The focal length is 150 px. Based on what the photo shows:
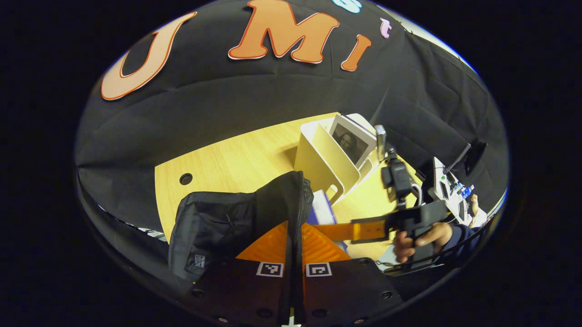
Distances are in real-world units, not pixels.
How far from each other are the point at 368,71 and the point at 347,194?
799mm

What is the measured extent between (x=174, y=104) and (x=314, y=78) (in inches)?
21.68

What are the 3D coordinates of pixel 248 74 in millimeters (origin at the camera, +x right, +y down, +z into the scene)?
(-136, -333, 365)

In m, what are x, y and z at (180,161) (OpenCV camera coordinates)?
(-0.440, -0.019, 0.462)

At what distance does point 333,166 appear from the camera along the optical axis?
459mm

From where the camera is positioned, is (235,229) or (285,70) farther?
(285,70)

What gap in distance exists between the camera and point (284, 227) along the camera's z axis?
0.12 meters

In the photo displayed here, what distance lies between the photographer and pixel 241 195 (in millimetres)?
386

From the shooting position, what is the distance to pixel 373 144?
1.132 feet

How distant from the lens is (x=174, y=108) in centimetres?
30.7

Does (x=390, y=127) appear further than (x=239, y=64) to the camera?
Yes

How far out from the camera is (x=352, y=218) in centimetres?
43.3

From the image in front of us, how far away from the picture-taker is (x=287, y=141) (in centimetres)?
62.4

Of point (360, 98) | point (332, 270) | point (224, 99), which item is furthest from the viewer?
point (360, 98)

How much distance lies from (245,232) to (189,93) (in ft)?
1.56

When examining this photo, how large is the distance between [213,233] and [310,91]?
0.71m

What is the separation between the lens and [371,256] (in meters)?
0.34

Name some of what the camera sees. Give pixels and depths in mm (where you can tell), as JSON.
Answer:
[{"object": "book", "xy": [324, 206]}, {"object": "table", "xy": [237, 159], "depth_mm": 519}, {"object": "cream bookshelf", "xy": [325, 163], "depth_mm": 372}, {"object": "monitor", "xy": [475, 159]}, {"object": "black schoolbag", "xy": [218, 222], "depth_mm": 317}]
